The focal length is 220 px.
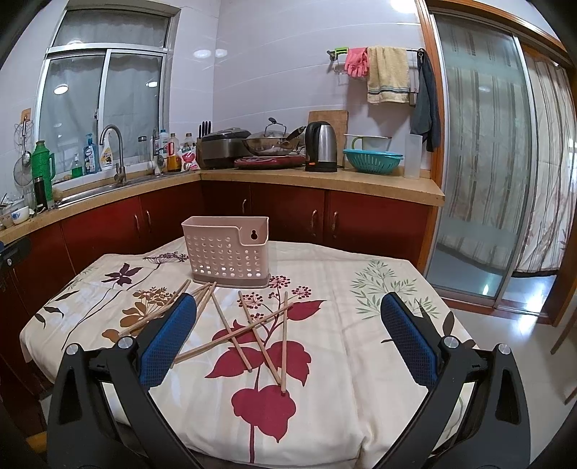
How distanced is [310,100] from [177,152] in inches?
36.62

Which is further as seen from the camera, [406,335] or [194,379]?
[194,379]

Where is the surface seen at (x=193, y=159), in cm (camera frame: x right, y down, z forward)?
(-62.1, -47.6, 129.1)

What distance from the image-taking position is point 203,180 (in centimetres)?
112.1

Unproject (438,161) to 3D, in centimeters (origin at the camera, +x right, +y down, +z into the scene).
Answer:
(78.8, -37.5, 94.0)

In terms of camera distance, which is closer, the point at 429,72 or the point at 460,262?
the point at 429,72

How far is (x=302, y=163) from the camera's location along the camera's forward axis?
3.922ft

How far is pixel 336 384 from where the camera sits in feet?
0.827

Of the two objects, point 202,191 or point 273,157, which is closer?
point 273,157

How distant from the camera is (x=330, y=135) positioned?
0.895 meters

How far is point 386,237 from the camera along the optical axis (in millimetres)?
721

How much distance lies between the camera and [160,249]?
0.724 m

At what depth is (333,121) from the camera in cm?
117.4

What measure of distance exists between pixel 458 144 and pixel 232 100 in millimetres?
1685

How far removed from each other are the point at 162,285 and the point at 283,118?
1294 mm

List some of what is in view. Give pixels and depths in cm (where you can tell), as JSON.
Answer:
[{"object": "holder", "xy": [227, 249], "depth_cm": 44.6}, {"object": "chopsticks", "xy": [252, 328], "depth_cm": 35.4}, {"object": "table", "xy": [379, 289], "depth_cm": 46.6}, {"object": "glass sliding door", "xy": [487, 162]}]

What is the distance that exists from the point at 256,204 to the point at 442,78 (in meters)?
1.217

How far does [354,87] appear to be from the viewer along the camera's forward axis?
1063 mm
